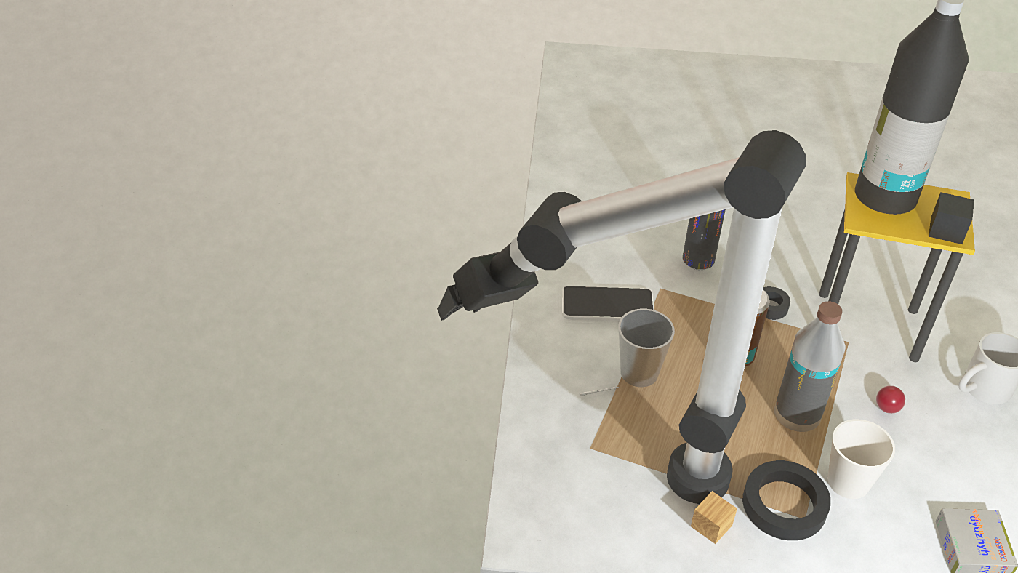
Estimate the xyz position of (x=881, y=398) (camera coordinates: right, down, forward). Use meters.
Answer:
(0.530, 0.159, 1.571)

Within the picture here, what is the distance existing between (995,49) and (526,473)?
3226mm

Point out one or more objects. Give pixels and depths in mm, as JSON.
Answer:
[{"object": "phone", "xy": [603, 302], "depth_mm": 1727}]

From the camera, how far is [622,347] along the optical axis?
5.147 ft

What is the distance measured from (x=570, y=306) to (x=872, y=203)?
0.471 metres

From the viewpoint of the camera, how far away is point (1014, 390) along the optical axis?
1.594 meters

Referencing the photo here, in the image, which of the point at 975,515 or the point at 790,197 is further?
the point at 790,197

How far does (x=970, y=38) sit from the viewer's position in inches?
158.88

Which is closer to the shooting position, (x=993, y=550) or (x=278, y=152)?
(x=993, y=550)

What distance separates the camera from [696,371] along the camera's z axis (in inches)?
64.48

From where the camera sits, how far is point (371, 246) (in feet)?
10.318

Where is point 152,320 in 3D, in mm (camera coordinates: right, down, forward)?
(-941, 89, 2917)

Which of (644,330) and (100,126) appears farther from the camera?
(100,126)

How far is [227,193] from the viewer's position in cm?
330.3

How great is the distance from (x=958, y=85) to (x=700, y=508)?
0.633m

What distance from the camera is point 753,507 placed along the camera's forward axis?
56.57 inches

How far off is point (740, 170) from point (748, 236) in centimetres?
9.0

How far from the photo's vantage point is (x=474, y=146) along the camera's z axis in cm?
349.7
